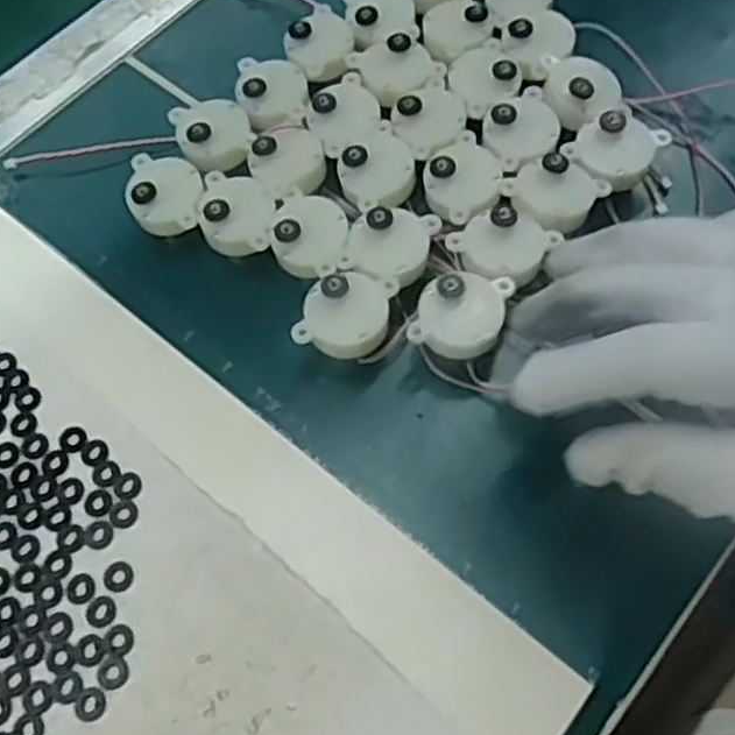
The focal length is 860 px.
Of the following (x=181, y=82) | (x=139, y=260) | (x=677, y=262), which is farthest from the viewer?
(x=181, y=82)

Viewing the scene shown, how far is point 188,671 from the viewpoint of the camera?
29.8cm

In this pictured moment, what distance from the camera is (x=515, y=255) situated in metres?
0.333

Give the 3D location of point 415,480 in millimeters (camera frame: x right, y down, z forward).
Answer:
(18, 42, 327)

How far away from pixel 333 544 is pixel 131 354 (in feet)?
0.374

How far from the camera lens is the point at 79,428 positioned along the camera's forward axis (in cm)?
33.6

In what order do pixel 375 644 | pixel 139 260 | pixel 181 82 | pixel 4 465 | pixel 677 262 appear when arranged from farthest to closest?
pixel 181 82
pixel 139 260
pixel 4 465
pixel 375 644
pixel 677 262

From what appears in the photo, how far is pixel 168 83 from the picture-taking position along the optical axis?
41.3 centimetres

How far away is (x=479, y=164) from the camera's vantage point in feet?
1.158

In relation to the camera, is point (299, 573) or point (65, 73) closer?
point (299, 573)

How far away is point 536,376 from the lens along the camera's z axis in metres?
0.282

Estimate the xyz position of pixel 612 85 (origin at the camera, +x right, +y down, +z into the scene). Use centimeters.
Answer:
(10.5, -12.1, 36.5)

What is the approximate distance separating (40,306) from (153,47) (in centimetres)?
15.2

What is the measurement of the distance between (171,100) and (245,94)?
5.7cm

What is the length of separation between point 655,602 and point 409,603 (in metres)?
0.085

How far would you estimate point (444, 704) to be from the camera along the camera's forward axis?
0.957ft

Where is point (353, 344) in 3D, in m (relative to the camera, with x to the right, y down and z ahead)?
(-0.005, -0.009, 0.323)

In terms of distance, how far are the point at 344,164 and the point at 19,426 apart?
0.551 ft

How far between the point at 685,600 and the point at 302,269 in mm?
183

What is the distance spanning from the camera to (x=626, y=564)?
0.311 metres

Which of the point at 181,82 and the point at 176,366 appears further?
the point at 181,82

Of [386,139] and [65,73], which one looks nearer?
[386,139]

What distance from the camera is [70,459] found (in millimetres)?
331
